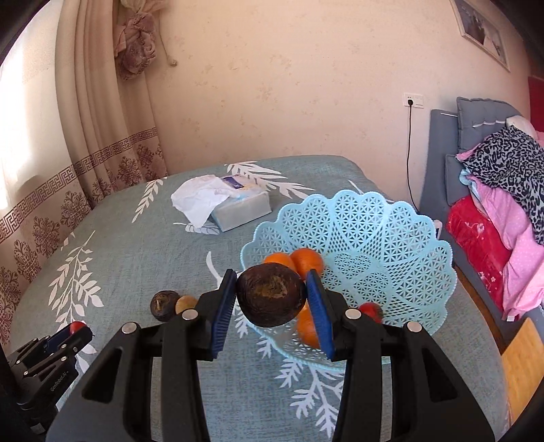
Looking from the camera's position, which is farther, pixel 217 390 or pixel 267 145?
pixel 267 145

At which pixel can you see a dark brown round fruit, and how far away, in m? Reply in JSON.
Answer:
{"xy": [271, 295], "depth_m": 0.108}

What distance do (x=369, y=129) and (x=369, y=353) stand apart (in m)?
1.270

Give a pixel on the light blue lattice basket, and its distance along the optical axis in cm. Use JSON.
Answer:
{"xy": [380, 238], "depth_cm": 23.7}

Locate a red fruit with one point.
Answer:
(371,310)

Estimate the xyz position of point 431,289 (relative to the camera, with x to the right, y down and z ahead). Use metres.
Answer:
(0.153, 0.062, 0.147)

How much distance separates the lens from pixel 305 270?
0.206 meters

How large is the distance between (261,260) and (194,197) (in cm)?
17.6

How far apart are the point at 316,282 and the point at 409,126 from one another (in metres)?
1.406

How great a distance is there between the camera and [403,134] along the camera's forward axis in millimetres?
1035

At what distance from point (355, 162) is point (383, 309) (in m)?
1.138

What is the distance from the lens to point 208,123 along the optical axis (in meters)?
0.994

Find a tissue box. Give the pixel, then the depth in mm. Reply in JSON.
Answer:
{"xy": [238, 204], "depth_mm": 319}

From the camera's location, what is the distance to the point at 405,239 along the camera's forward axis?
8.28 inches

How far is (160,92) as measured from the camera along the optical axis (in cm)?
86.6

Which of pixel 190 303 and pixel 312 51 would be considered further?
pixel 312 51

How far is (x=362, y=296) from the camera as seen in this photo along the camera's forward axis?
0.197 metres

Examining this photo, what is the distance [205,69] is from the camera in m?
0.830

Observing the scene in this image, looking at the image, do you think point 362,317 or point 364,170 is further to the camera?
point 364,170

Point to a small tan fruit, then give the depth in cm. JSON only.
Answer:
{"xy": [185, 303], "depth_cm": 20.2}

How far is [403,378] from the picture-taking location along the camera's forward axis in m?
0.044

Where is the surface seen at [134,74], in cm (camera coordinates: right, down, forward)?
(-64.9, -71.4, 65.7)
